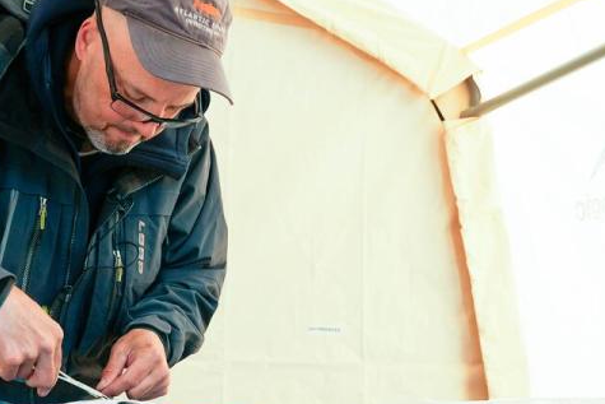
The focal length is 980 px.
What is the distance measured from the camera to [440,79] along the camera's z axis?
3326 millimetres

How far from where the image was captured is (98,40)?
5.14ft

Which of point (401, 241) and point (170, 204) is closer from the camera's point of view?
point (170, 204)

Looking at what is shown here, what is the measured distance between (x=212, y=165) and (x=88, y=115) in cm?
38

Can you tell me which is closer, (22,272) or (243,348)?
(22,272)

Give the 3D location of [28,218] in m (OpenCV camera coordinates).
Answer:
(-0.43, 0.03, 1.59)

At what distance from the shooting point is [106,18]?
1539 mm

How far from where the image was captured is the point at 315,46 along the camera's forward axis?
3.22 m

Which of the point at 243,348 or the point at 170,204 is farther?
the point at 243,348

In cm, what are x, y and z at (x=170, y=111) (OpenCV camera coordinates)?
(-21, -14, 156)

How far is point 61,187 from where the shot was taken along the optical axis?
163cm

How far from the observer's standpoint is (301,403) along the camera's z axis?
3043mm

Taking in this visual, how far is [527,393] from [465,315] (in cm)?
34

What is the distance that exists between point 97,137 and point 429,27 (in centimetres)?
188

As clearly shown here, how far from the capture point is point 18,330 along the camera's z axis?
1.28 metres

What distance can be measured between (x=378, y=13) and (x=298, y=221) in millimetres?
727

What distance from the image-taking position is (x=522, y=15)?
304 centimetres

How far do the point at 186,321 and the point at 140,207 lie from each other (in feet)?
0.70

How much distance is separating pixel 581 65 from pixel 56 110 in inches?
72.4

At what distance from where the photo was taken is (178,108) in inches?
62.0

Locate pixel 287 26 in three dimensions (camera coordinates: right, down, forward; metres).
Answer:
(-0.05, -0.57, 3.18)
